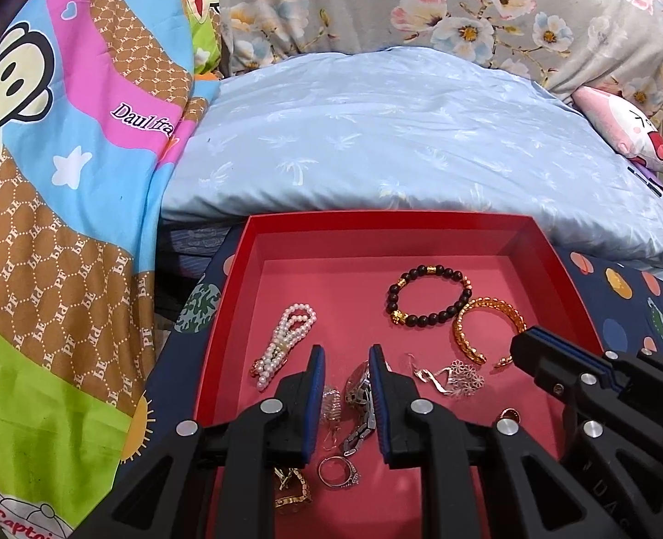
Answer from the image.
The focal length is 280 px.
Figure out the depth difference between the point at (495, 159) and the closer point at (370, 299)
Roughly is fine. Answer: Approx. 77 mm
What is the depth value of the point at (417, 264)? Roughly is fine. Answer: Approx. 227 mm
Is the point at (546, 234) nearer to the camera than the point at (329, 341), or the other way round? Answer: The point at (329, 341)
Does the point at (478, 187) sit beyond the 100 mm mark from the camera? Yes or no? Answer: Yes
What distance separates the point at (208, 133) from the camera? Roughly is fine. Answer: Approx. 345 mm
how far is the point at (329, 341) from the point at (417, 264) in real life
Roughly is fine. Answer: Approx. 99 mm
